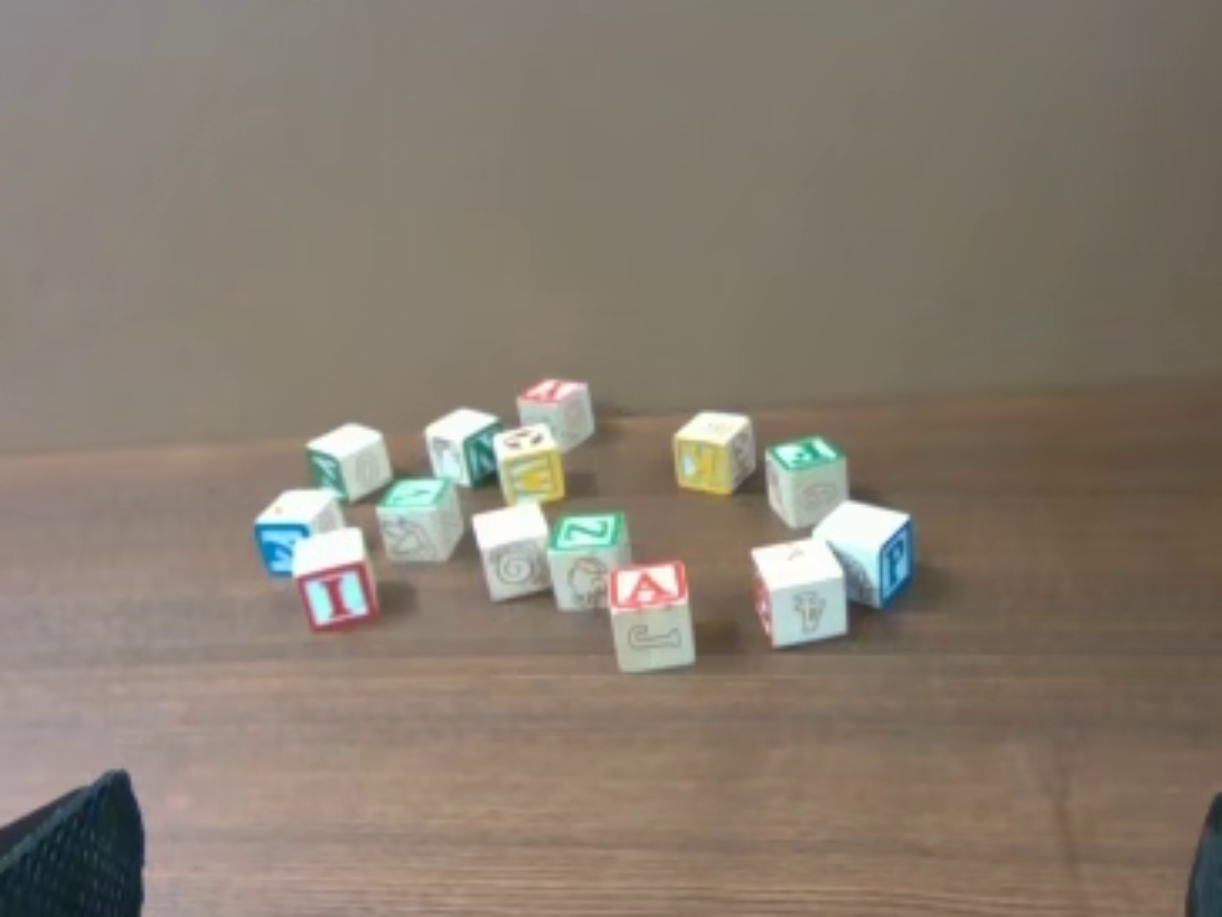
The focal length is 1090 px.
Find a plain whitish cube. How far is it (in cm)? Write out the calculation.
Position in the image: (800, 609)
Opposite edges: (796, 542), (803, 642)
Size in the image = sqrt((803 - 796)^2 + (642 - 542)^2) = 100 px
Actual size ≈ 3.9 cm
Distance = focal length * actual size / size in the image = 1090 * 3.9 / 100 = 42.5 cm
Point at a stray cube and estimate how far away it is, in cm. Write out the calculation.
Position in the image: (867, 532)
Opposite edges: (846, 500), (898, 590)
Size in the image = sqrt((898 - 846)^2 + (590 - 500)^2) = 104 px
Actual size ≈ 4.3 cm
Distance = focal length * actual size / size in the image = 1090 * 4.3 / 104 = 45.1 cm
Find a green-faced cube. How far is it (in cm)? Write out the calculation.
Position in the image: (592, 549)
Opposite edges: (589, 515), (589, 609)
Size in the image = 609 - 515 = 94 px
Actual size ≈ 4.0 cm
Distance = focal length * actual size / size in the image = 1090 * 4.0 / 94 = 46.4 cm
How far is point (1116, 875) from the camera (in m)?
0.311
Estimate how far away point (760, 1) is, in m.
0.540
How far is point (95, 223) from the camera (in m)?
0.629
